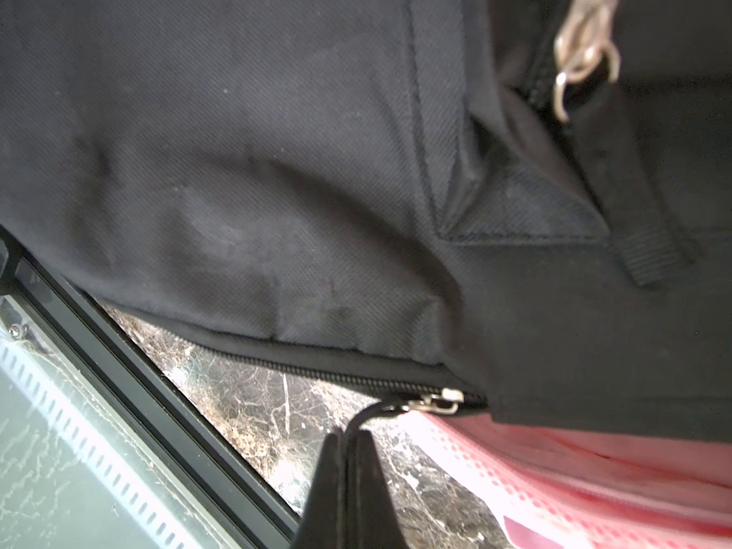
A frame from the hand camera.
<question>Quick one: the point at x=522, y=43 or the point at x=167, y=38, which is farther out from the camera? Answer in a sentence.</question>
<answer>Depth comparison of the point at x=167, y=38 and the point at x=522, y=43: the farther is the point at x=167, y=38.</answer>
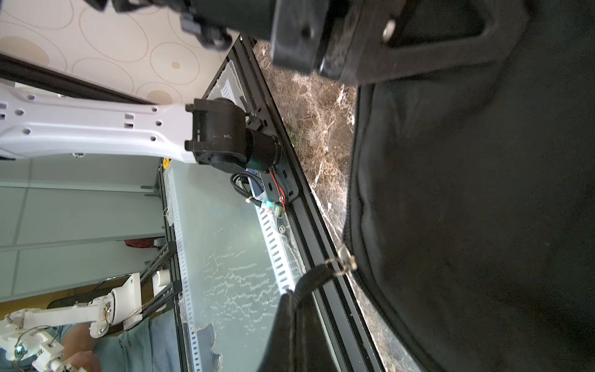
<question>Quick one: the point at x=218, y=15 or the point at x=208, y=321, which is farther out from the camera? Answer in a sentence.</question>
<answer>Depth comparison of the point at x=208, y=321 and the point at x=218, y=15: the farther is the point at x=208, y=321.</answer>
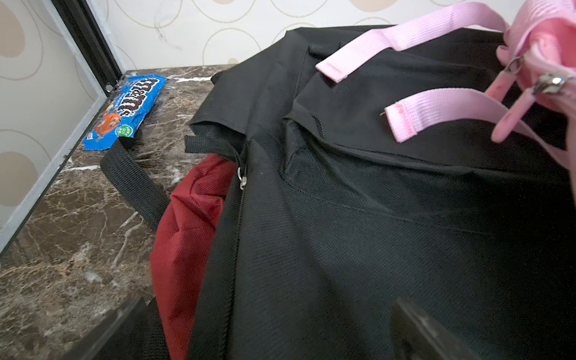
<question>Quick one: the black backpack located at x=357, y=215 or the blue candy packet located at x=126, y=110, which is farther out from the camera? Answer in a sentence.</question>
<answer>Depth comparison of the blue candy packet located at x=126, y=110 and the black backpack located at x=357, y=215: the farther is the blue candy packet.</answer>
